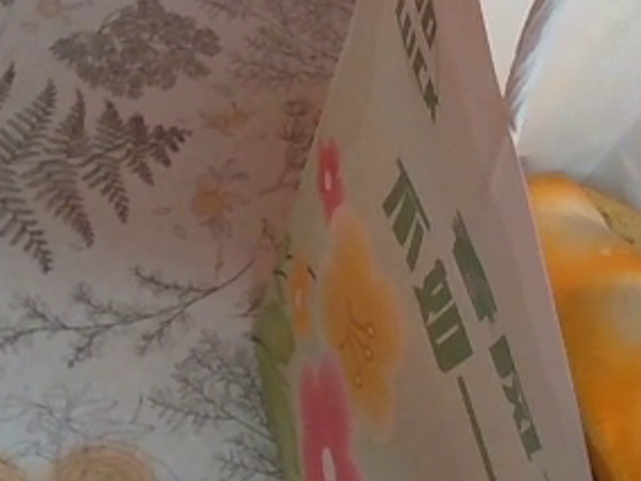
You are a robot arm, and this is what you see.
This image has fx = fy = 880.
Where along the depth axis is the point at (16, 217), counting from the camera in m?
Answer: 0.368 metres.
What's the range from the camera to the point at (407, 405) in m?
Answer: 0.190 metres.
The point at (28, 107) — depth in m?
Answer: 0.392 metres.
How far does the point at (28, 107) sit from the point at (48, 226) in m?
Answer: 0.059 metres.
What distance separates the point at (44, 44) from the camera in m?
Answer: 0.408 metres.
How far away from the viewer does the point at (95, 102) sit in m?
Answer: 0.400 metres.
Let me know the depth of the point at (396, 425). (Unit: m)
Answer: 0.198 metres.
